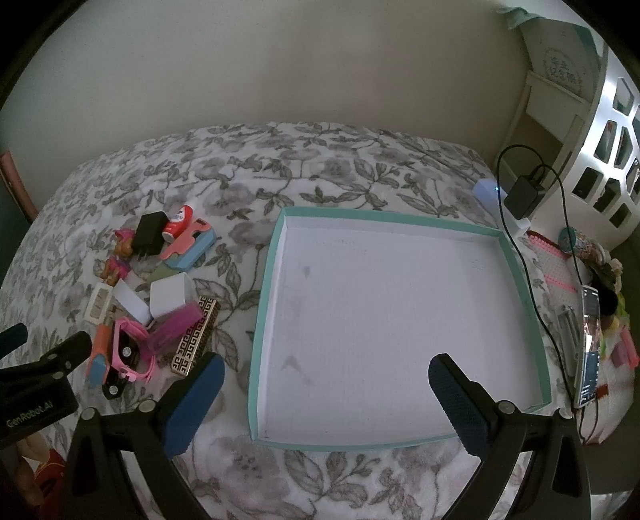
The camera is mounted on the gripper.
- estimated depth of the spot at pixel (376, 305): 23.4 centimetres.
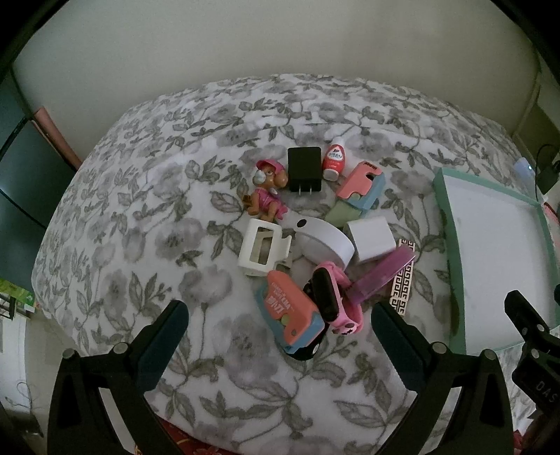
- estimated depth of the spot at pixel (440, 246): 20.1 centimetres.
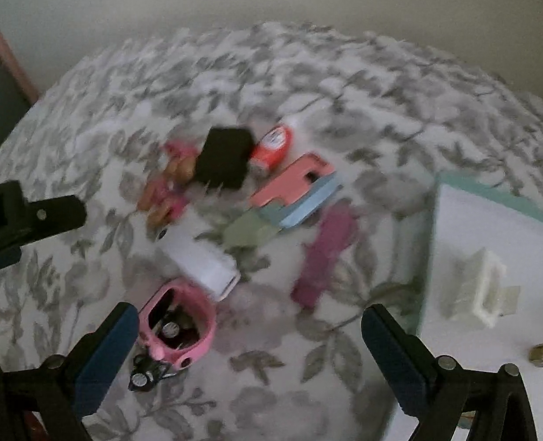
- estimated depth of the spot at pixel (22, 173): 32.2 centimetres.
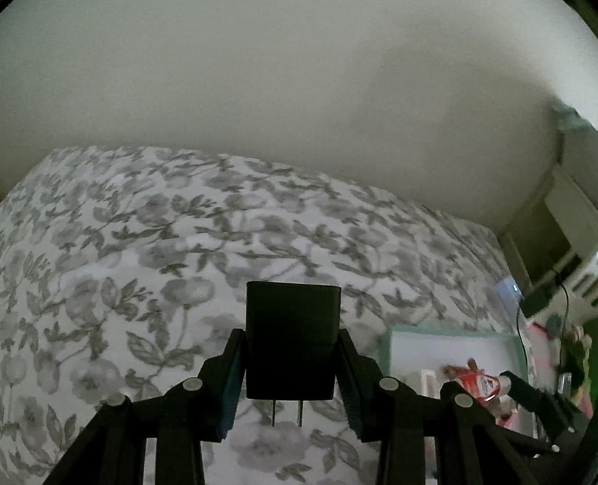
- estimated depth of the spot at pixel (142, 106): 45.3 centimetres.
